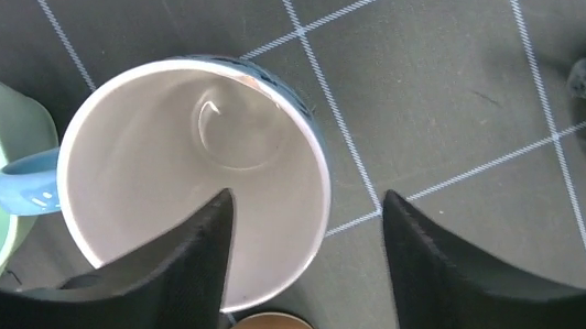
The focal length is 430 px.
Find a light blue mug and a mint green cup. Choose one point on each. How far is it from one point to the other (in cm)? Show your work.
Light blue mug: at (182, 129), depth ≈ 22.5 cm
Mint green cup: at (9, 127), depth ≈ 16.9 cm
Offset in the image plane ≈ 5.1 cm
Depth offset = 22.5 - 16.9 = 5.6 cm
Distance = √(offset in the image plane² + depth offset²) = √(5.1² + 5.6²) = 7.6 cm
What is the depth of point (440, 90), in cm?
22.7
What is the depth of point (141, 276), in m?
0.08
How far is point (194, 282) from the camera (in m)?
0.10
